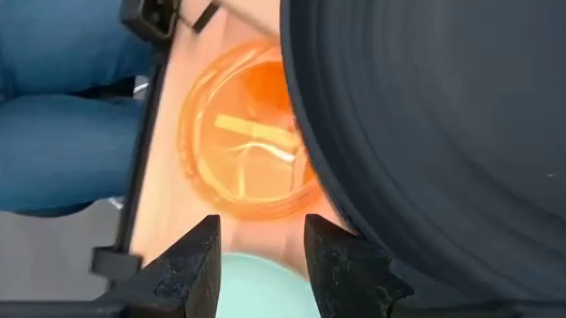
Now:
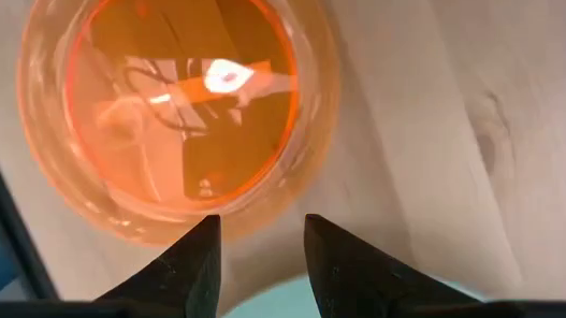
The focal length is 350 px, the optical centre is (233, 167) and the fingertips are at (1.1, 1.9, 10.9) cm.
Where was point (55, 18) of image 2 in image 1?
[223, 67]
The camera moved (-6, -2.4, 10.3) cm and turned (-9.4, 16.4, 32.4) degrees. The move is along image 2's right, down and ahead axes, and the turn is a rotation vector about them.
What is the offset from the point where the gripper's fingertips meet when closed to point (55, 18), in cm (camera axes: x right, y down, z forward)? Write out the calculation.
In image 1: (223, 67)
Lens distortion: small, but there's too little parallax to triangulate reliably
Depth by eye ≈ 17.3 cm
Right of the camera = (x - centre x) * depth / focal length = (55 - 233) * 17.3 / 350 = -8.8 cm
Down from the camera = (y - centre y) * depth / focal length = (18 - 167) * 17.3 / 350 = -7.4 cm
Offset = (right, down, depth) - fingertips = (-8.8, -7.4, 17.3) - (1.1, 1.9, 10.9) = (-9.9, -9.3, 6.4) cm
Between the fingers? no
